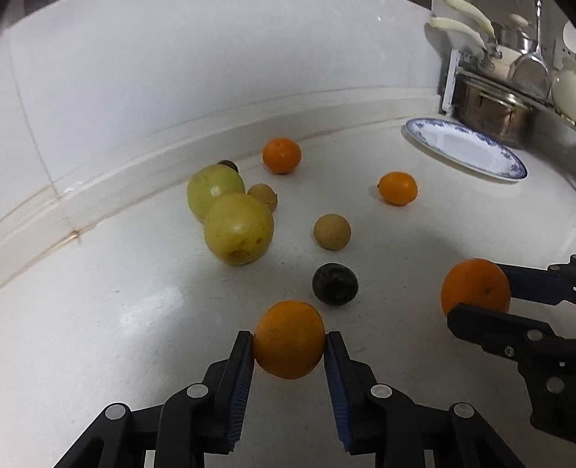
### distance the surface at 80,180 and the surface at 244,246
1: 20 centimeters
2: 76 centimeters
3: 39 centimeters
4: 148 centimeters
1

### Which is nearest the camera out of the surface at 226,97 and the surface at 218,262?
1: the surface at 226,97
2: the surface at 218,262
2

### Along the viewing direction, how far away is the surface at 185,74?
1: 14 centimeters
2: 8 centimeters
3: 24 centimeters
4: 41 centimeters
3

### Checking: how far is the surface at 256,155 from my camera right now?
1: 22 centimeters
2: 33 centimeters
2

